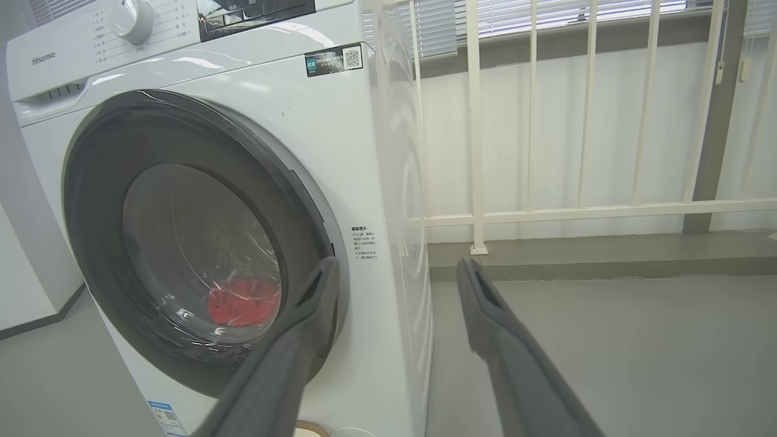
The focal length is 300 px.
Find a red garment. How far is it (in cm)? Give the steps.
Location: (244, 299)
Edge pixels: (244, 278), (244, 326)
Span in pixels = 326 - 278 = 48 px
True span ~ 9.2 cm
Distance from the camera = focal length * true span / span in pixels = 300 * 9.2 / 48 = 57.5 cm
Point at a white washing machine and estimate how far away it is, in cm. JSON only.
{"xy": [217, 111], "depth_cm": 32.2}
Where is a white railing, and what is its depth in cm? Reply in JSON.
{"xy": [478, 219], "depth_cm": 126.0}
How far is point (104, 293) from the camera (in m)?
0.491
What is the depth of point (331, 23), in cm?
31.5
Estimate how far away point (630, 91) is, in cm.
106.4
